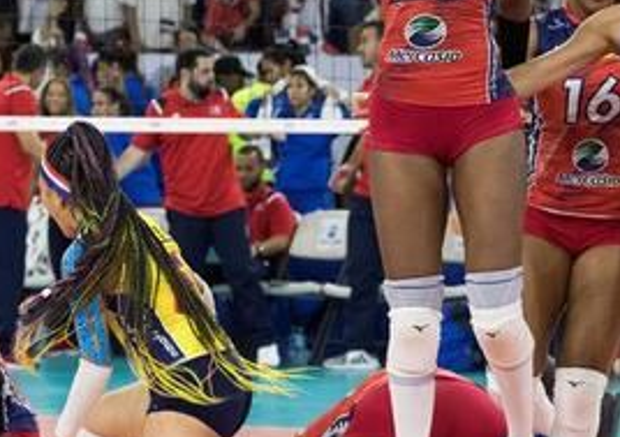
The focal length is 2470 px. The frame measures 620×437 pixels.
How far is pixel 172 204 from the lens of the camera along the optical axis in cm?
1641

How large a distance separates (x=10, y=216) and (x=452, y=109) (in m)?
9.47

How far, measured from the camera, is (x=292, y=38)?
18.6 m

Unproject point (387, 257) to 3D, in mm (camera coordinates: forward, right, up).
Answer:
(7693, 241, -122)

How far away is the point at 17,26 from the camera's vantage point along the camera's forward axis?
755 inches

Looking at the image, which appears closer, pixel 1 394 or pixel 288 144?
pixel 1 394

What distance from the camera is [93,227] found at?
7.80 metres

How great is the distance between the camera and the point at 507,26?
26.4 ft

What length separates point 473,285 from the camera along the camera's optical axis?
7.66 m

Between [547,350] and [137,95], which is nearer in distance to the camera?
[547,350]

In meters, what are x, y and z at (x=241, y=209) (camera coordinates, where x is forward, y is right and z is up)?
(16.51, -0.45, 0.06)

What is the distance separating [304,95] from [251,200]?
1.62 m

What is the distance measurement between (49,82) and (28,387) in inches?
90.5

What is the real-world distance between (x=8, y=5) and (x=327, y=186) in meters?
3.11

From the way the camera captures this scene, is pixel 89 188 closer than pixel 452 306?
Yes

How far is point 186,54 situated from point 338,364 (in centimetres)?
253

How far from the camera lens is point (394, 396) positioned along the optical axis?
25.2 ft

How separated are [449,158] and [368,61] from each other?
8.56 meters

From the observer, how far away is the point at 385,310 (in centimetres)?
1695

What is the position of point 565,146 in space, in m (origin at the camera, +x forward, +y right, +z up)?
(8.50, 0.88, 0.25)

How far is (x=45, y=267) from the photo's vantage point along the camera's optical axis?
1865cm
